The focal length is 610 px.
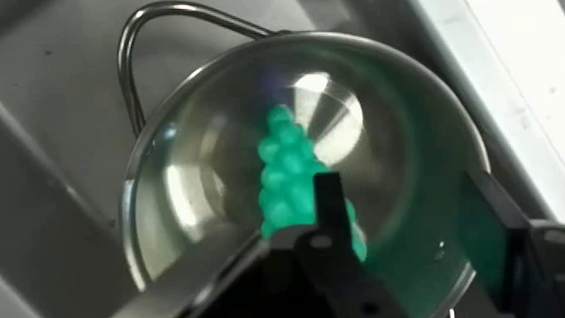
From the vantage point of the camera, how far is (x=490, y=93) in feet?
0.65

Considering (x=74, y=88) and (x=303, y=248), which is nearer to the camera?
(x=303, y=248)

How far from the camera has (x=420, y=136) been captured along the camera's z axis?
0.665ft

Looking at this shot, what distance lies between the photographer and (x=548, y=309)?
0.10 m

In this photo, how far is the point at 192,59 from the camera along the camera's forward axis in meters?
0.24

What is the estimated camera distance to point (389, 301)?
9.9 cm

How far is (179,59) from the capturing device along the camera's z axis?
24.0 cm

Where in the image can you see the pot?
(405, 111)

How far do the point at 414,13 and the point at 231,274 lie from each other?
0.378 feet

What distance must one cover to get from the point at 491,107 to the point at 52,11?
16.5 cm

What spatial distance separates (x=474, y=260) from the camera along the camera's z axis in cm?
16.0

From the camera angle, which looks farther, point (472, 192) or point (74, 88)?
point (74, 88)

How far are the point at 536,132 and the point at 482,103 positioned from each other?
0.02 m

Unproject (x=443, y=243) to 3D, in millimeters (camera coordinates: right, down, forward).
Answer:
(57, 30, 214)

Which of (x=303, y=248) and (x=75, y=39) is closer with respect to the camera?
(x=303, y=248)

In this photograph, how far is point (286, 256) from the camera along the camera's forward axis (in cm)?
12.8

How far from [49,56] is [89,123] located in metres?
0.03

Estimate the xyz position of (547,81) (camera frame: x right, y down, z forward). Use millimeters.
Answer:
(91, -27, 206)
